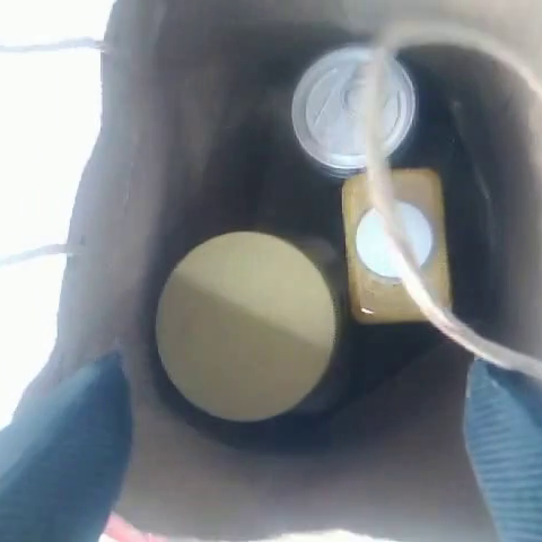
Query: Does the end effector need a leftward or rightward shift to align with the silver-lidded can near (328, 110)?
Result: right
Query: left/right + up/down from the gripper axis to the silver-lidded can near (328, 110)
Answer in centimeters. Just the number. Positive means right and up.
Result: [1.8, 3.4]
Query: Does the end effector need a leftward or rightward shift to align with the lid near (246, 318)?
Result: left
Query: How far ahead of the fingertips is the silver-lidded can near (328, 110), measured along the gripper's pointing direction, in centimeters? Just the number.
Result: 21.4
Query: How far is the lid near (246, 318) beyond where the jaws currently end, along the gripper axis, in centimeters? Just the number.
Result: 13.9
